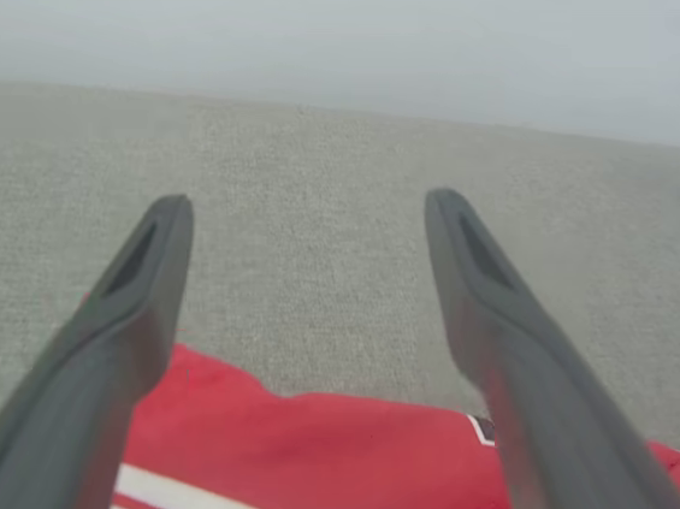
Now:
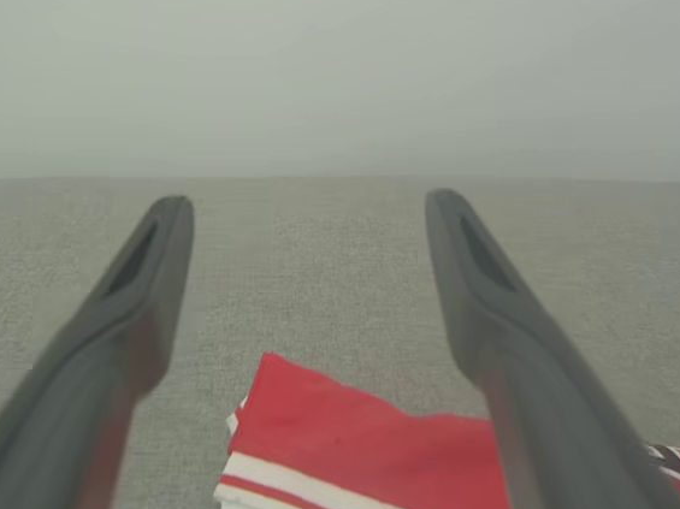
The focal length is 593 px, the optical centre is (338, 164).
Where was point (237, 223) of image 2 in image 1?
[100, 146]
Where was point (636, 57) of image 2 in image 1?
[552, 2]
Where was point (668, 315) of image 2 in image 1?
[559, 279]
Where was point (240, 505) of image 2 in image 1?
hidden
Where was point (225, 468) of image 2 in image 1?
hidden
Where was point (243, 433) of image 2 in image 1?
hidden
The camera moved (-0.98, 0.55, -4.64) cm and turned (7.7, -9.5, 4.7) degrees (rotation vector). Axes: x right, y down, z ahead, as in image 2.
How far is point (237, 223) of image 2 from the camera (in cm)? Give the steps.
Same point in image 1: (100, 146)
Lens distortion: small
With the camera's turn undone = (100, 146) rotated by (-7.7, 9.5, -4.7) degrees = (209, 240)
Shift in x = 209 - 237 = -28 px
Pixels from centre = 209 - 338 = -129 px
Depth = (focal length * move right - pixels from centre * move ahead) / shift = (593 * (-0.98) - (-129) * (-4.64)) / (-28) = (-581.14 - 598.56) / (-28) = -1179.7 / (-28) = 42.1 cm
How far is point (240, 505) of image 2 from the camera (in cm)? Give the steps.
Same point in image 1: hidden, so can't triangulate
Estimated depth ~ 23.1 cm
